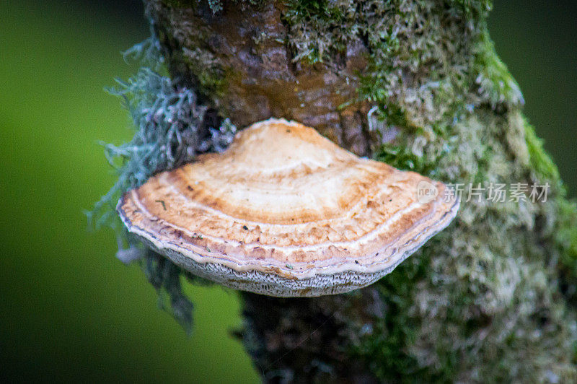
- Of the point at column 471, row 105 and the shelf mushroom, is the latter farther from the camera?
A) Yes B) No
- B
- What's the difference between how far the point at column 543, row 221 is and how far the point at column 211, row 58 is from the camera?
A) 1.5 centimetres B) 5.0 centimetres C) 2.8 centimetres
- B
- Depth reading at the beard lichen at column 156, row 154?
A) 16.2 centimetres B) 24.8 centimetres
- A
